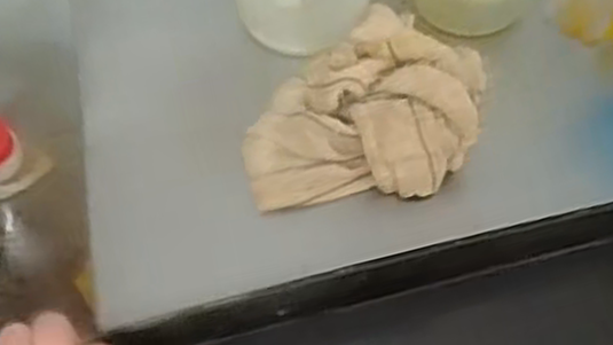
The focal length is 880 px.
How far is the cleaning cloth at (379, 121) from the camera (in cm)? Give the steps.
Opposite edges: (247, 130), (479, 130)
Actual size ≈ 16.3 cm
Size in pixels = 479 − 247 = 232 px
Depth = focal length × actual size ÷ size in pixels = 880 × 16.3 ÷ 232 = 61.8 cm
